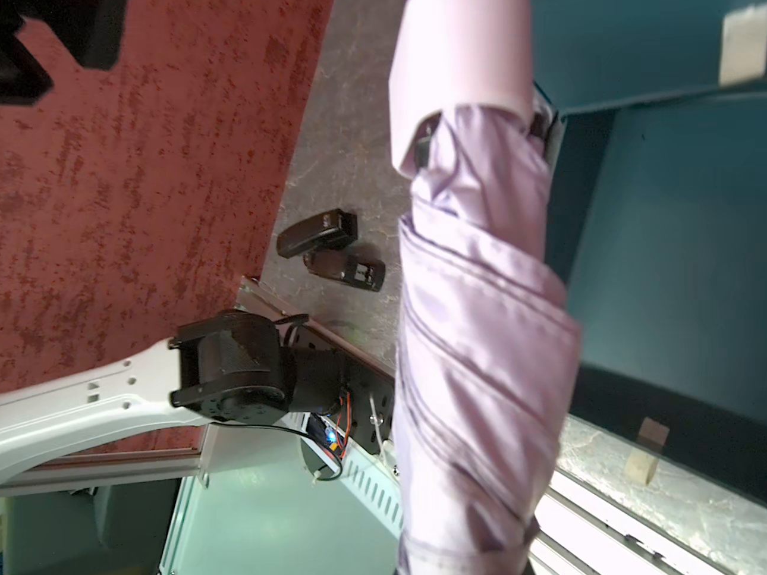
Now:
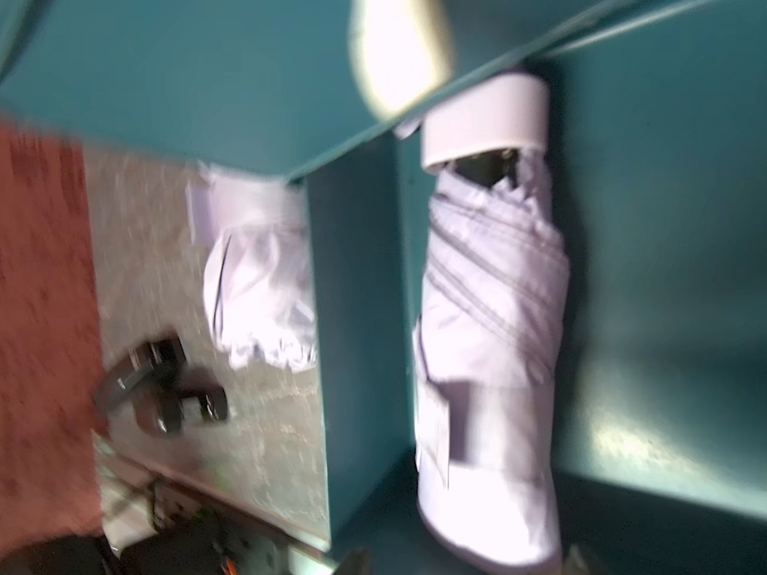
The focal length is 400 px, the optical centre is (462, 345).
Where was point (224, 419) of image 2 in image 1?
[377, 287]
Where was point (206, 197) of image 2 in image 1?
hidden
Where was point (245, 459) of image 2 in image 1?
[384, 322]
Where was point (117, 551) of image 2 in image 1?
[283, 347]
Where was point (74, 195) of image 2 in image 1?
[295, 88]
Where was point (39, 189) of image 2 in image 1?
[275, 74]
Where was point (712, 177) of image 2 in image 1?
out of view
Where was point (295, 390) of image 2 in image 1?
hidden
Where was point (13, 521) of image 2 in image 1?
[174, 315]
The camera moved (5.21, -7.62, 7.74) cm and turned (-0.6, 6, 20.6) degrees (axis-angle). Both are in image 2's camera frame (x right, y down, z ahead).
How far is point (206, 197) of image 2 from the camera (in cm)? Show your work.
Match in image 1: hidden, so can't triangulate
Depth: about 22.2 cm
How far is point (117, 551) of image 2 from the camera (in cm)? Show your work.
Match in image 1: (283, 347)
Lens distortion: small, but non-square pixels can throw off triangulation
Depth: about 29.7 cm
